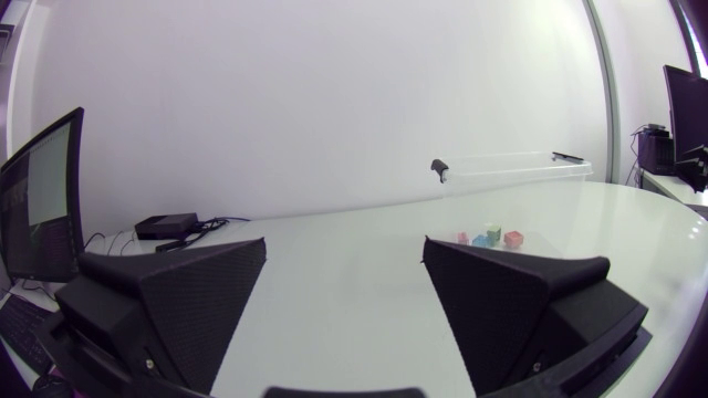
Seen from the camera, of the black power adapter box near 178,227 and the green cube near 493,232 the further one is the black power adapter box.
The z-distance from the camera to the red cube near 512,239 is 33.4 centimetres.
